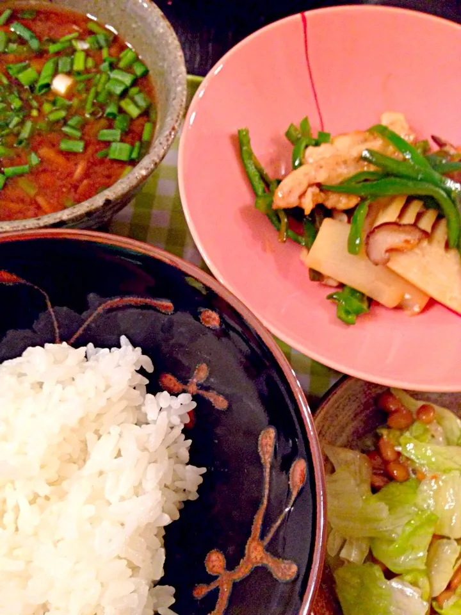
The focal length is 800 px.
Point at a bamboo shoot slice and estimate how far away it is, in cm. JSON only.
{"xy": [358, 269], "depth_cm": 37.4}
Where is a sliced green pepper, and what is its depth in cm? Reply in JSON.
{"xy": [250, 163], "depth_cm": 39.2}
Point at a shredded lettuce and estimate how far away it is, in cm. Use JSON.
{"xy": [407, 544], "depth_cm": 37.8}
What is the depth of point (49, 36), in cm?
41.0
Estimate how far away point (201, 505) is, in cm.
34.6
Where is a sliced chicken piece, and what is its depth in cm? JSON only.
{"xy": [335, 168], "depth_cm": 38.6}
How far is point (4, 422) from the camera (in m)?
0.332
